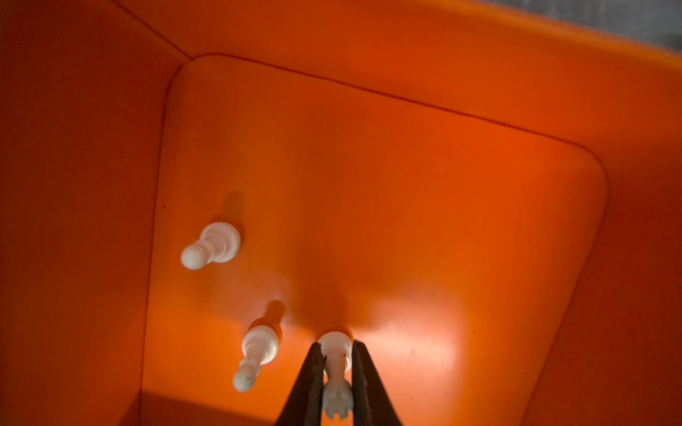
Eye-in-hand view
Prompt: Which of these is closer to the viewer: point x=191, y=332 or point x=70, y=348?
Response: Point x=70, y=348.

Prompt: If you measured from the camera, would point x=280, y=55 or point x=406, y=394 be closer?
Response: I'd say point x=280, y=55.

Prompt: What is the true 3D distance from point x=578, y=383 to point x=406, y=394 (mm)?
Response: 67 millimetres or so.

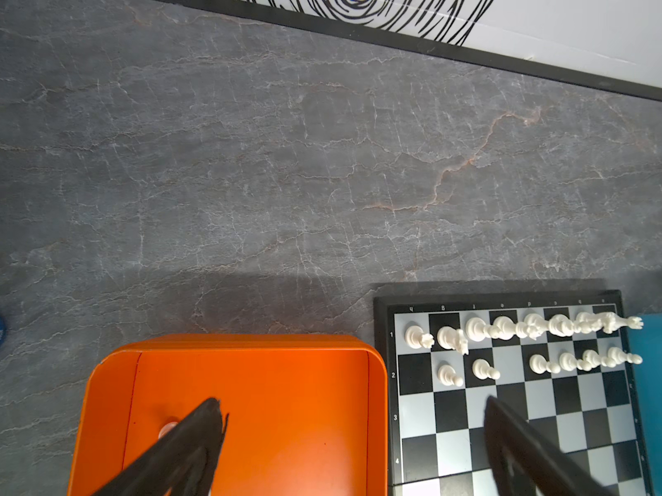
Prompt: Which of these is closer to the viewer: point x=644, y=103 or point x=169, y=282?
Response: Point x=169, y=282.

Prompt: If you measured from the camera, would point x=535, y=480 or point x=170, y=392 be closer?
Response: I'd say point x=535, y=480.

Prompt: What is the true 3D distance from point x=169, y=182 to point x=535, y=480 (mm)?
Response: 286 millimetres or so.

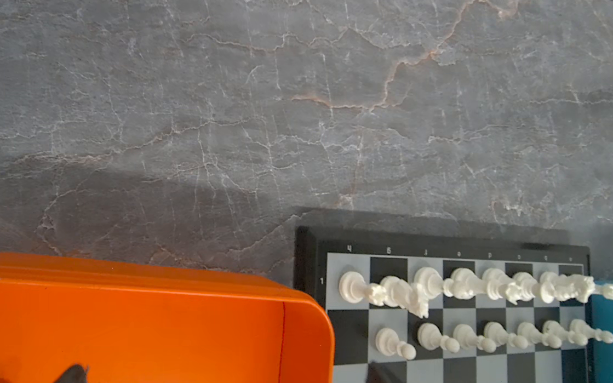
Prompt: Which of these is closer to the viewer: point x=453, y=126 or point x=282, y=314?
Response: Point x=282, y=314.

Prompt: If you measured from the camera, would point x=135, y=216 or point x=397, y=300 be closer?
Response: I'd say point x=135, y=216.

Prompt: What is the true 3D distance from point x=135, y=216 to point x=397, y=300 (mm)?
Response: 169 millimetres or so.

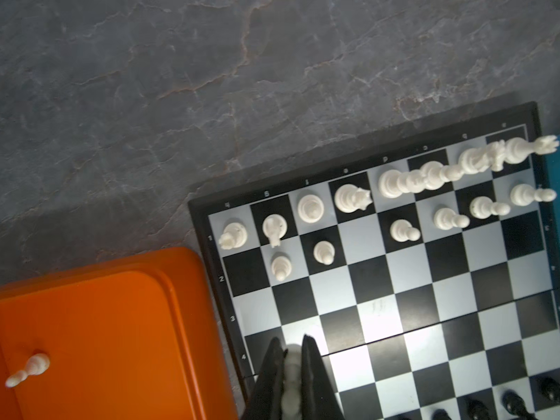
Prompt: Which of these is closer to the viewer: point x=201, y=74 or point x=467, y=159?
Response: Point x=467, y=159.

Prompt: If you measured from the camera, would point x=538, y=23 or point x=266, y=394 be closer?
Response: I'd say point x=266, y=394.

Prompt: What is the true 3D distance from point x=467, y=159 to point x=303, y=141 (mm)?
Response: 123 millimetres or so.

